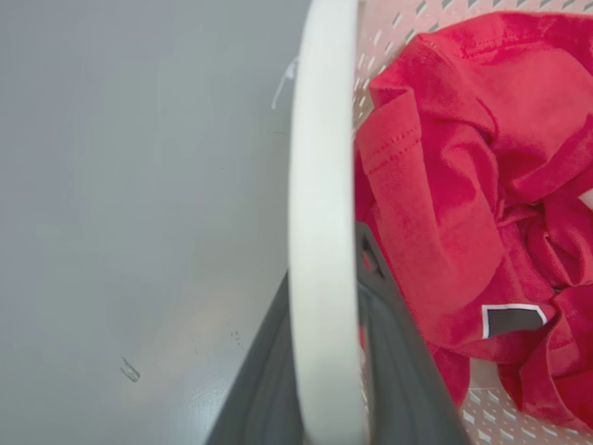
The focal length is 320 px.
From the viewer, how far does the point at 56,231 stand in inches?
8.60

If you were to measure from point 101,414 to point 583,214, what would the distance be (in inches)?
11.80

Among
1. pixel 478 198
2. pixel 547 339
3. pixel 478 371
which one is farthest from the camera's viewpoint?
pixel 478 371

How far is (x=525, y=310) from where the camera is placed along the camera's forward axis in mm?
147

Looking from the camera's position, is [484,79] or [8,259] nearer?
[484,79]

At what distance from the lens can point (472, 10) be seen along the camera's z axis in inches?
5.30

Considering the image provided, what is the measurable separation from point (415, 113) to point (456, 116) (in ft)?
0.069

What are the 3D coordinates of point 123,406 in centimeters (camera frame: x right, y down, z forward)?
(-10.7, 11.5, 20.7)

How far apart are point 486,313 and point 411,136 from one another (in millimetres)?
96

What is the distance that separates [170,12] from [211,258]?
0.183m

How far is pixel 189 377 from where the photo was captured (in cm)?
20.8

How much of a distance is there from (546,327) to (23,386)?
0.313 m

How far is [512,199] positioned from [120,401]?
0.853 ft

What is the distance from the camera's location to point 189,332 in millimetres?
211

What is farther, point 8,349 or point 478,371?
point 8,349

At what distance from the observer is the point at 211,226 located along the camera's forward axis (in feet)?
0.714

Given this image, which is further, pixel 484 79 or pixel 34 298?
pixel 34 298

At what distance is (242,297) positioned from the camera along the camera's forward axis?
213 mm

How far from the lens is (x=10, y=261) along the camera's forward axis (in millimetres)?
217

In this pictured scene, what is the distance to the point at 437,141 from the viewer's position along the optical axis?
12.3 centimetres

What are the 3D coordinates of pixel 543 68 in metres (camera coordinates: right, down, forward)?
(0.111, -0.070, 0.129)

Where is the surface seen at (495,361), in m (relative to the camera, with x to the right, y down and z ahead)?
(0.106, 0.074, 0.160)

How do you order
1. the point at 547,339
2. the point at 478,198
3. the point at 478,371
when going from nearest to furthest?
the point at 478,198 → the point at 547,339 → the point at 478,371
